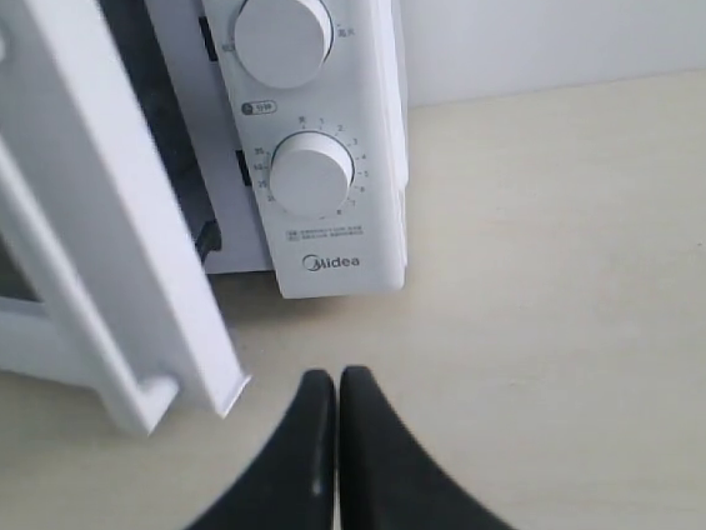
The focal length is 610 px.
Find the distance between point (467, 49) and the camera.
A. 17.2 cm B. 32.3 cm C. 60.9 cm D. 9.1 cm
C
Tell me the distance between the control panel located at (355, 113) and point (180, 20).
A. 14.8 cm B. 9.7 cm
B
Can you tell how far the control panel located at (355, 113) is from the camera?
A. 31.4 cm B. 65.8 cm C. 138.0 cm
A
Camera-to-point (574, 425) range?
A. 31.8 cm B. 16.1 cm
A
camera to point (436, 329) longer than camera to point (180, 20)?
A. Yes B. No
A
